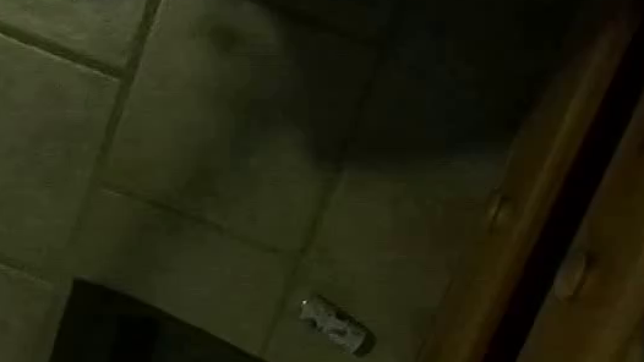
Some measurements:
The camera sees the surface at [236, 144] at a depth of 122.1 centimeters.
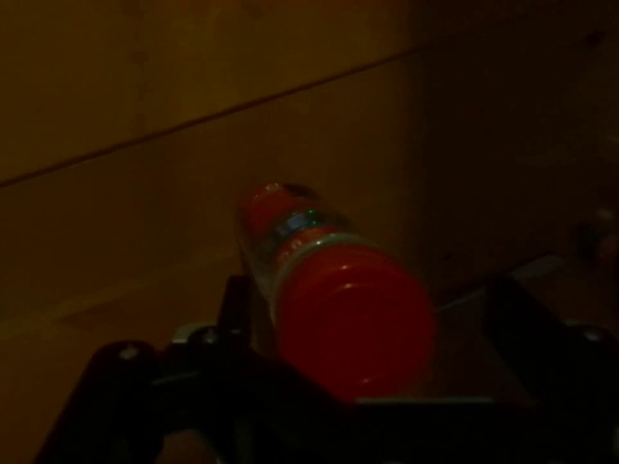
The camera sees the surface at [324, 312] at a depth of 14.6 centimeters.
